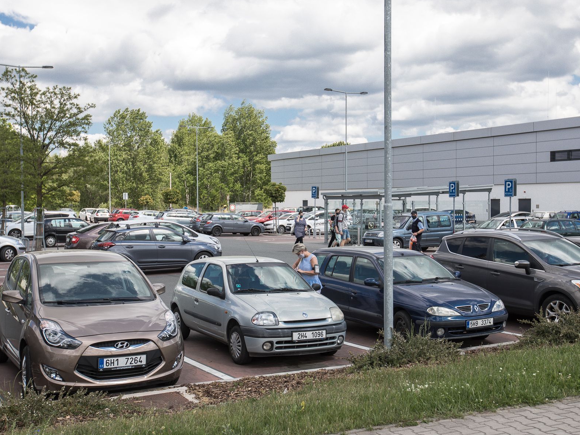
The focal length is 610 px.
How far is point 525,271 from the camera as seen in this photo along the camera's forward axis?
443 inches

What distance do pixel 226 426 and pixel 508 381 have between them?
3.10 m

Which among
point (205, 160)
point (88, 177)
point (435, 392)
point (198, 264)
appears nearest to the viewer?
point (435, 392)

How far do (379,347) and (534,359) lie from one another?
1.89m

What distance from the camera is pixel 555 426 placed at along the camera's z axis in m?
5.20

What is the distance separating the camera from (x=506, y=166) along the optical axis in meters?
55.6

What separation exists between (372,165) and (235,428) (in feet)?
214

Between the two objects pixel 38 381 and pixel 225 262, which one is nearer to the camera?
pixel 38 381

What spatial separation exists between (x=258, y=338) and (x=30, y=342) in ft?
9.87

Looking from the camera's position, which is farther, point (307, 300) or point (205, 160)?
point (205, 160)

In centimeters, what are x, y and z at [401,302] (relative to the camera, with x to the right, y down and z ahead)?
(178, 136, 977)

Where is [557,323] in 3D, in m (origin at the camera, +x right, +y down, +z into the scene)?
(3.83, 1.53, 8.87)

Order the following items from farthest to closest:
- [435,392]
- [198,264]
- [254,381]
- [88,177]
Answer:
1. [88,177]
2. [198,264]
3. [254,381]
4. [435,392]

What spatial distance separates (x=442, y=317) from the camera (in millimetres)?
9322

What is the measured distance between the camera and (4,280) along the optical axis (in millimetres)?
8622

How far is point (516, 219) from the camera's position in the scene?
30.6 meters

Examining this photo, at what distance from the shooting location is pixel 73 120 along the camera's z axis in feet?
89.5

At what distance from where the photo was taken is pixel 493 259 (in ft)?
39.8

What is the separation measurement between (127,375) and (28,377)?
1078 millimetres

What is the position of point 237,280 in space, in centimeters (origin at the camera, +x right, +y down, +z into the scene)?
(-82, 98, 955)

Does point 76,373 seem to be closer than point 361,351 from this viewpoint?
Yes

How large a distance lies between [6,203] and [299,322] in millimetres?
32686

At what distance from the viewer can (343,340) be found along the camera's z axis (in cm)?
903
